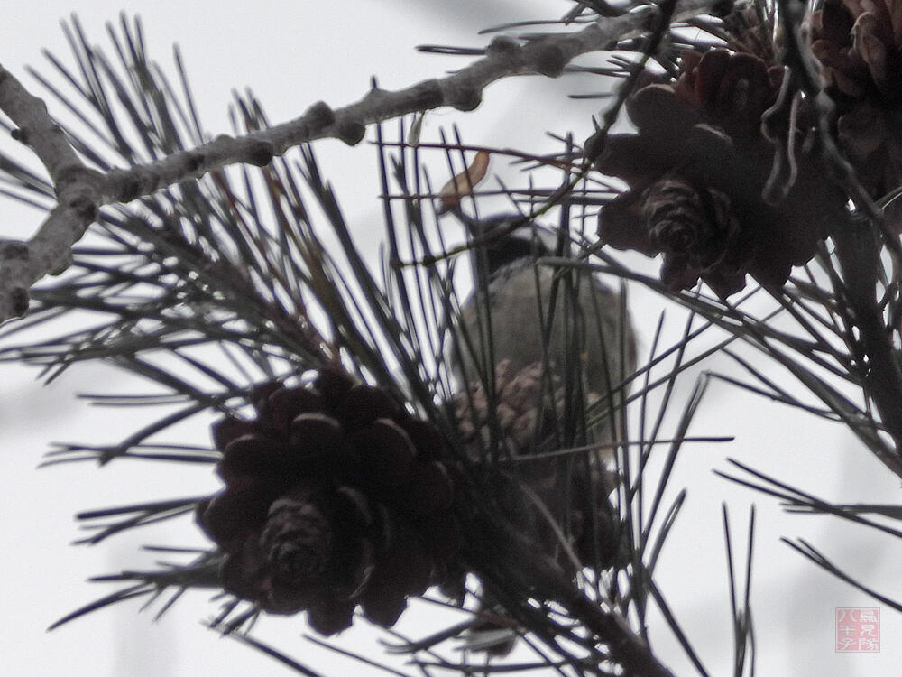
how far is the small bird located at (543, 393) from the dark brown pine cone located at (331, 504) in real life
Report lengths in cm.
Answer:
around 5.4 cm
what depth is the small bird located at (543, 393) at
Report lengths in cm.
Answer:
around 36.0 cm
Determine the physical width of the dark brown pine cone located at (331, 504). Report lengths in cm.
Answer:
around 5.4 cm
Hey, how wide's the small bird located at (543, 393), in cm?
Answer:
around 3.6 cm
